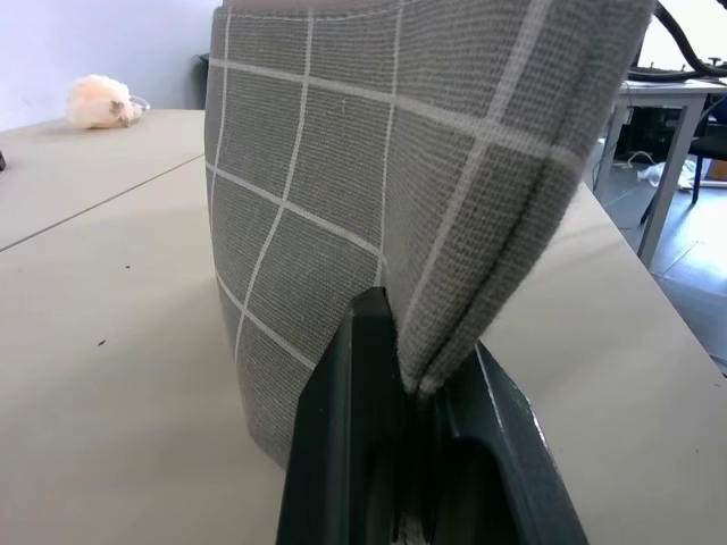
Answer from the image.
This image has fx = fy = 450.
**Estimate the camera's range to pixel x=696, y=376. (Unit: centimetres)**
It's roughly 17.8cm from the lens.

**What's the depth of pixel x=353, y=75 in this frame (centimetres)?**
10.2cm.

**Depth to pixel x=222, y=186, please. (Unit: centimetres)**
Looks like 15.1cm.

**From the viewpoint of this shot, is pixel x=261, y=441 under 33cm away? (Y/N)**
Y

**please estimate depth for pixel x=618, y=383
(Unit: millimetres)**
176mm from the camera.

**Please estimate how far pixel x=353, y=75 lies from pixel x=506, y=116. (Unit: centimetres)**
Somewhere around 5.5cm.

